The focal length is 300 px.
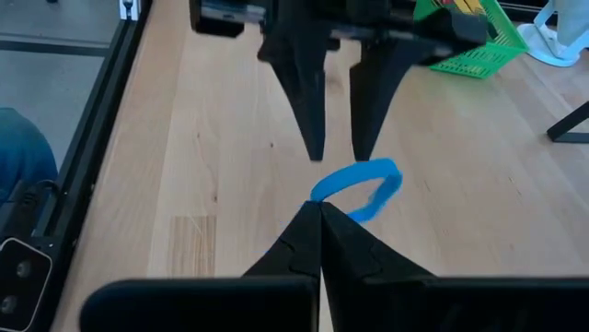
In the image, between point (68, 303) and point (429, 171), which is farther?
point (429, 171)

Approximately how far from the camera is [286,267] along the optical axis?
0.200 ft

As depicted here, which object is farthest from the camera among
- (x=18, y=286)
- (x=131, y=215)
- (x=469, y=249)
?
(x=469, y=249)

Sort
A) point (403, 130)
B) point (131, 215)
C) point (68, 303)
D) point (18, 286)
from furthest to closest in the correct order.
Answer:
point (403, 130) → point (131, 215) → point (68, 303) → point (18, 286)

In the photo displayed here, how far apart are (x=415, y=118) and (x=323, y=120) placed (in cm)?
20.8

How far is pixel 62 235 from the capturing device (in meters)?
0.207

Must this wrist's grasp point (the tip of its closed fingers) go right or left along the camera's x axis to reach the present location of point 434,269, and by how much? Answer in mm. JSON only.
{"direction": "right", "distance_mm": 105}

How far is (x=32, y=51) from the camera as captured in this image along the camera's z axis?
138.7 cm

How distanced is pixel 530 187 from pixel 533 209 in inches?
1.13

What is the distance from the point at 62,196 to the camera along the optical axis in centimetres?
22.5

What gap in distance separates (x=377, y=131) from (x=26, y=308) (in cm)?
22.8

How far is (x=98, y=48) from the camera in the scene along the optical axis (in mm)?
1458

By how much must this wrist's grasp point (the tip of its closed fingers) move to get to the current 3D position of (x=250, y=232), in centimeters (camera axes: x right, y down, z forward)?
(-4.4, 3.4, 12.6)

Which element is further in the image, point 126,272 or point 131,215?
point 131,215

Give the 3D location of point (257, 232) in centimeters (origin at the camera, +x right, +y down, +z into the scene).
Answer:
(-2.8, 5.3, 23.6)

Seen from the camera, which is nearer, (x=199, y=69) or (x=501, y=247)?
(x=501, y=247)

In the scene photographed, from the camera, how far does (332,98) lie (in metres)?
0.341

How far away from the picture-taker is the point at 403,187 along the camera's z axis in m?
0.284

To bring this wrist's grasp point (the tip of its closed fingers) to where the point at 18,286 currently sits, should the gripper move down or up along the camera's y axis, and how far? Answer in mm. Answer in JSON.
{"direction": "down", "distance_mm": 47}

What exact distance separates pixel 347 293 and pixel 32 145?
0.715 meters

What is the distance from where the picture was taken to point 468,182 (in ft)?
0.992

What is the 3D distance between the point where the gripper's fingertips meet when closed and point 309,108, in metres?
0.085

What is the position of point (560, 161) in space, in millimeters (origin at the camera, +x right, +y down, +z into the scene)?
(309, -4, 342)

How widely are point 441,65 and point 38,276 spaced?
456 mm

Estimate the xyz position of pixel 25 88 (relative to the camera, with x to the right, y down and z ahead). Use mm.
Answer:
(-1137, -324, 1260)

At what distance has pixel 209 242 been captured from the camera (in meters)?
0.226
